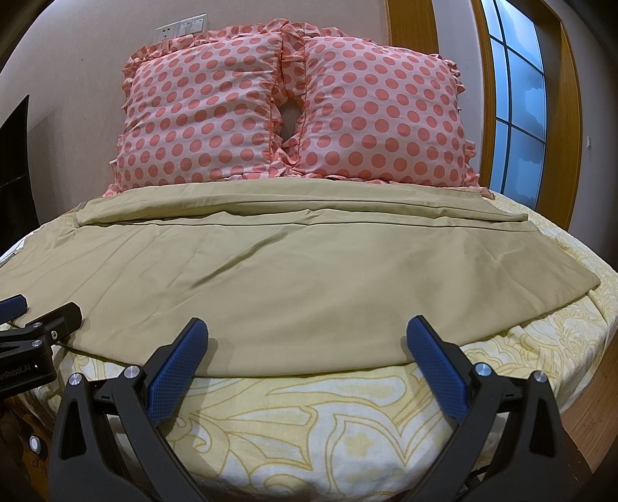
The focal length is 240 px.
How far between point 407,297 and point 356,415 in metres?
0.098

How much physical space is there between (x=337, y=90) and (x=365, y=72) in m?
0.078

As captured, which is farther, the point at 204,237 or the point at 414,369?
the point at 204,237

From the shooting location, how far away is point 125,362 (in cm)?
9.7

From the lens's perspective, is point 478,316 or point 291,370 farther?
point 478,316

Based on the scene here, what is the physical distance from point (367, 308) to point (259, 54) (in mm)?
589

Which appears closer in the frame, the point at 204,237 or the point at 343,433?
the point at 343,433

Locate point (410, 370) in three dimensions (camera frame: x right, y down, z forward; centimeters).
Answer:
(5.4, 6.3, 10.7)

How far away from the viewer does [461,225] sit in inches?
11.21

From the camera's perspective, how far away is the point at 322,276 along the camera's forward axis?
0.183 metres

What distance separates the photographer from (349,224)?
270 millimetres

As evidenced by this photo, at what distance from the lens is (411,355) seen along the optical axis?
4.53 inches

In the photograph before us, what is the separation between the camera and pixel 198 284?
16.8 centimetres

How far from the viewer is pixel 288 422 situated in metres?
0.085

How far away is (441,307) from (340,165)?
15.10 inches

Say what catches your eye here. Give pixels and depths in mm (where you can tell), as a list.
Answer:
- window [518, 100]
- yellow patterned sheet [328, 427]: 83 mm

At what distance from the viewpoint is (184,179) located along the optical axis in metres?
0.456

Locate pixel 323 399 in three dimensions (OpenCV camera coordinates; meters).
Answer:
(0.007, 0.068, 0.095)
